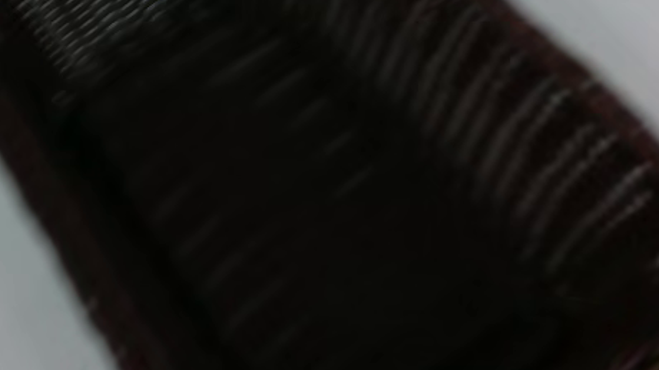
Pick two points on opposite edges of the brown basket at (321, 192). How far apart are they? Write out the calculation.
Physical size ≈ 19.8 cm
Opposite edges: (83, 302), (546, 39)
Apparent size = √((546 - 83)² + (302 - 39)²) = 532 px
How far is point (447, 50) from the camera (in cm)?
37.2
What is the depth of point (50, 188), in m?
0.306
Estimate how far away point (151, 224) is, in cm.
39.7
